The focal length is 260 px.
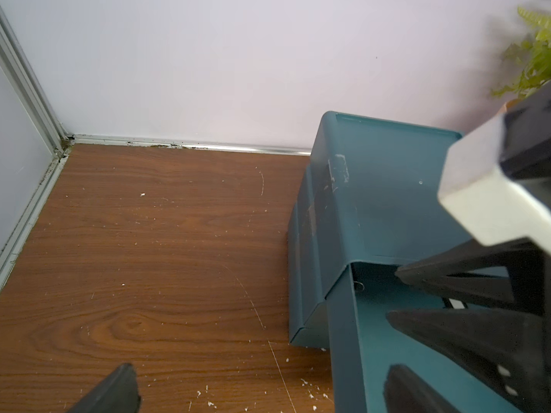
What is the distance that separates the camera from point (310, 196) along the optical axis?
0.339 metres

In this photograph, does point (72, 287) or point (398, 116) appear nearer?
point (72, 287)

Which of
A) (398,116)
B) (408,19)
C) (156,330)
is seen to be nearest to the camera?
(156,330)

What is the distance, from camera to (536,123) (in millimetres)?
78

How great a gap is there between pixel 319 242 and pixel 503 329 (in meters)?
0.168

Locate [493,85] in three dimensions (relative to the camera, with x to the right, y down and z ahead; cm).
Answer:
(46.1, -23.9, 59.6)

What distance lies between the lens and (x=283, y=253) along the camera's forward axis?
45.6 cm

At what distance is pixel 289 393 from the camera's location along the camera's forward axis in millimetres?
324

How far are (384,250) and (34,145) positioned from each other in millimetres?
619

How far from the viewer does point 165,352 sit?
1.068 ft

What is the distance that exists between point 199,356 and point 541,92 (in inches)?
14.91

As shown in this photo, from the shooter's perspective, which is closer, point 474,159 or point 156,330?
point 474,159

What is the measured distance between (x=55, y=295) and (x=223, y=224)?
0.882 feet

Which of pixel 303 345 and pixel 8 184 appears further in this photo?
pixel 8 184

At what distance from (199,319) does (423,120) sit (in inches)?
25.31

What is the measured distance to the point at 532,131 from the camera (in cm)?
7.7

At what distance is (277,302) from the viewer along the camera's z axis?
1.303ft

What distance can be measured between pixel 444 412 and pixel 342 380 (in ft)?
0.457

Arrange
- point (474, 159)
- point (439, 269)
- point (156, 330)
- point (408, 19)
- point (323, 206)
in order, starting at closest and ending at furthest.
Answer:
point (474, 159)
point (439, 269)
point (323, 206)
point (156, 330)
point (408, 19)

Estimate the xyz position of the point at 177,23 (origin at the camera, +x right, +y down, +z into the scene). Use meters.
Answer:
(-0.168, -0.290, 0.446)

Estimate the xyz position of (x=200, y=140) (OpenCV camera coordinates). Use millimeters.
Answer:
(-181, -145, 615)

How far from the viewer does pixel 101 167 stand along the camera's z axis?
0.505 meters

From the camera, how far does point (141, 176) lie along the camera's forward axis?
0.511 meters
